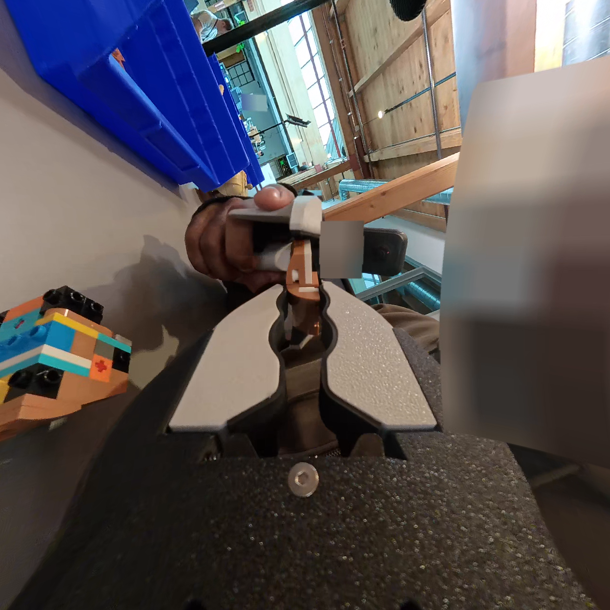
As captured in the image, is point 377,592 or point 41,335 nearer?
point 377,592

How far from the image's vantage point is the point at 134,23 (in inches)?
6.22

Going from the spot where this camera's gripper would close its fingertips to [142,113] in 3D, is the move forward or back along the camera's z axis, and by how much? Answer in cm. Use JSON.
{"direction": "forward", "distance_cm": 6.6}

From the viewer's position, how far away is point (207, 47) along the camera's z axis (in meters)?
1.13

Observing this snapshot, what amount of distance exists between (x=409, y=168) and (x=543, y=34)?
2.98 m

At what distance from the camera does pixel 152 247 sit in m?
0.23

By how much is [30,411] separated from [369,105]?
625.9 centimetres

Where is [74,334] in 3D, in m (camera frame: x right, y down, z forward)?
(-0.082, 0.010, 0.091)

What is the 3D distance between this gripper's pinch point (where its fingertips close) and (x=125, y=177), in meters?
0.21

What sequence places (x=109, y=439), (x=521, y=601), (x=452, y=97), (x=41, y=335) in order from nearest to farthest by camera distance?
(x=521, y=601) → (x=109, y=439) → (x=41, y=335) → (x=452, y=97)

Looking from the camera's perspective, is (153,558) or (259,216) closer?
(153,558)

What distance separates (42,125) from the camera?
161 mm

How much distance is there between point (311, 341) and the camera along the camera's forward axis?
1.155 ft

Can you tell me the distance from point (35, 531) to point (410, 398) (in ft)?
0.43

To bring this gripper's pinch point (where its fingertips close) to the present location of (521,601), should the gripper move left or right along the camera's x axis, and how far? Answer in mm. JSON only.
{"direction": "right", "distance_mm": 32}

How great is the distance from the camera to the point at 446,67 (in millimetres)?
2972

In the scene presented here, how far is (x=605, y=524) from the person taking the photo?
158 millimetres

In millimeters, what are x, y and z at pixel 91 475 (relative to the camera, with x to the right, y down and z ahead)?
(-46, 37, 55)

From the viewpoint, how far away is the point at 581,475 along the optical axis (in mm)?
177

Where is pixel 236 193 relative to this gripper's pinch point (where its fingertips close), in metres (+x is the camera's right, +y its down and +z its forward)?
(-0.116, -0.181, 0.292)

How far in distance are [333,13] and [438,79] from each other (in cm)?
295.7

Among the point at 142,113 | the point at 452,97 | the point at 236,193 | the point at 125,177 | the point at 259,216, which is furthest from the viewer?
the point at 452,97

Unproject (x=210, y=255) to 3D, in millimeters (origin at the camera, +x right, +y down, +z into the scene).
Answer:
(-76, -40, 206)

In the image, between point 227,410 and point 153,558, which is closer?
point 153,558

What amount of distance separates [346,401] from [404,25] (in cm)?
497.5

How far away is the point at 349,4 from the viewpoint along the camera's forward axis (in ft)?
13.85

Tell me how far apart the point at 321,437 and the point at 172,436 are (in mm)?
227
